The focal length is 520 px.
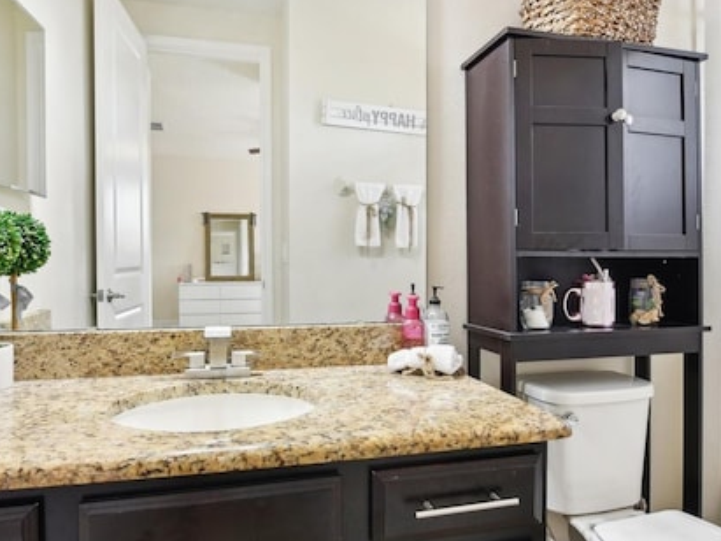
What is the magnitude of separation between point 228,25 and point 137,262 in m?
0.71

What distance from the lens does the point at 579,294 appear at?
162 centimetres

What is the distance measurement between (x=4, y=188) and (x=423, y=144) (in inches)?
45.8

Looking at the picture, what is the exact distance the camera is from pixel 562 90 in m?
1.45

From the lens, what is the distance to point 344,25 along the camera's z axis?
5.04ft

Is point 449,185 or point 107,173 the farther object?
point 449,185

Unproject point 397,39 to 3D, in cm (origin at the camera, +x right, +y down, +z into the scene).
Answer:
(11, -70, 157)

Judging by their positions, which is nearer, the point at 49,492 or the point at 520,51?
the point at 49,492

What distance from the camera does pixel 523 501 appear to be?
1008 mm

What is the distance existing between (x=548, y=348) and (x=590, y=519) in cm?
52

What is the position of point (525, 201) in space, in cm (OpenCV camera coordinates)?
(44, -19, 143)

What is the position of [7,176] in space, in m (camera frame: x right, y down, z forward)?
(-0.91, -0.24, 1.29)

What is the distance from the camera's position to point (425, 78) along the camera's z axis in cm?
160

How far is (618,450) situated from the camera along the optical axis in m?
1.56

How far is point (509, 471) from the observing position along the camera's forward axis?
0.99 metres

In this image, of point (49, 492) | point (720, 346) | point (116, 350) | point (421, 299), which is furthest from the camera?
point (720, 346)

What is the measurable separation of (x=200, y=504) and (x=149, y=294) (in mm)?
727

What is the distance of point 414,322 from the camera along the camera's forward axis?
4.92 feet

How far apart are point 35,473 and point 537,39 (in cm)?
148

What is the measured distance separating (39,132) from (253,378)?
86 centimetres

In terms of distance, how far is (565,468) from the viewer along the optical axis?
151 centimetres

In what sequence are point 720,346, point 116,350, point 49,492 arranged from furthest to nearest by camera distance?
point 720,346 → point 116,350 → point 49,492

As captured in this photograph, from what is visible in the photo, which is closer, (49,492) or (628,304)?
(49,492)
